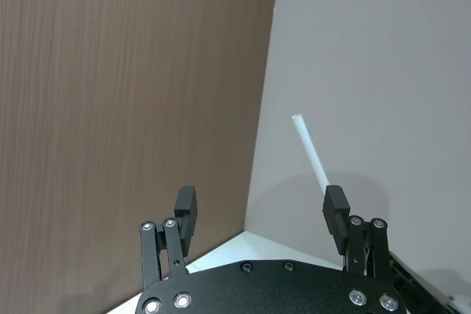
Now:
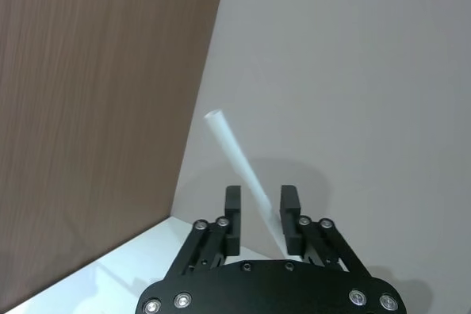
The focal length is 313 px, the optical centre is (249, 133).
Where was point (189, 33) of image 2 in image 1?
[246, 72]
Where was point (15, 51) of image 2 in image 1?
[133, 105]
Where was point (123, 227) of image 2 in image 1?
[207, 237]
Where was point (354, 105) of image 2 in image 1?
[399, 115]
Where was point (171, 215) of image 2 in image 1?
[245, 229]
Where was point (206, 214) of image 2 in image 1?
[275, 226]
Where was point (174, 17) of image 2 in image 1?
[234, 62]
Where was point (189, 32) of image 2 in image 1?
[246, 71]
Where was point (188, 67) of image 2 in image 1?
[248, 100]
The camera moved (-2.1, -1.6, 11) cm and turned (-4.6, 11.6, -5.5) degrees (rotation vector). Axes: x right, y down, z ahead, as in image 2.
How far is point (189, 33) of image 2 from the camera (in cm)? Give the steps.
In image 1: (246, 72)
Lens distortion: small
With the camera's turn undone = (246, 72) rotated by (4.6, -11.6, 5.5) degrees = (188, 41)
Shift in y = 41 - 33 = 8 px, too small to triangulate
Depth by eye ≈ 64.2 cm
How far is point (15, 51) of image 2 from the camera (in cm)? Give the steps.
In image 1: (133, 105)
Lens distortion: small
With the camera's turn undone = (133, 105) rotated by (4.6, -11.6, 5.5) degrees = (57, 59)
Shift in x = 57 - 15 = 42 px
Pixels from centre = 57 - 249 = -192 px
Depth = (focal length × move right - pixels from centre × move ahead) / shift = (313 × (-2.1) - (-192) × 11) / 42 = (-657.3 - (-2112)) / 42 = 1454.7 / 42 = 34.6 cm
